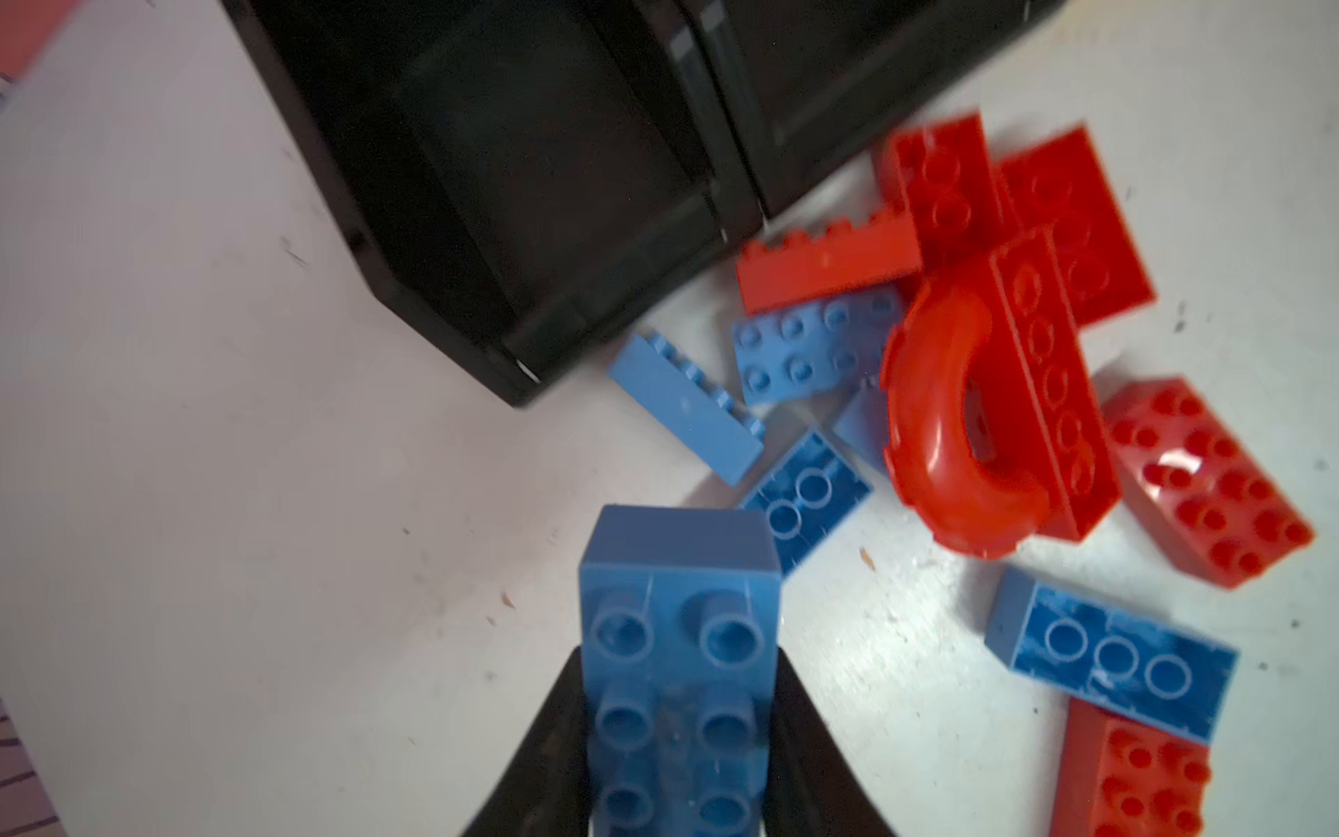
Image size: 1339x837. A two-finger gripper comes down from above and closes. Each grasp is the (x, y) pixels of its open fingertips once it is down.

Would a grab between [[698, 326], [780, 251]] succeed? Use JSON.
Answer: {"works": false, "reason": "misses"}

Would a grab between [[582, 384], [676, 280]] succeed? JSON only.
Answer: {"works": false, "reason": "slips"}

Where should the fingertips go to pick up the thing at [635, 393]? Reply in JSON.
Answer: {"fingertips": [[661, 449], [730, 359]]}

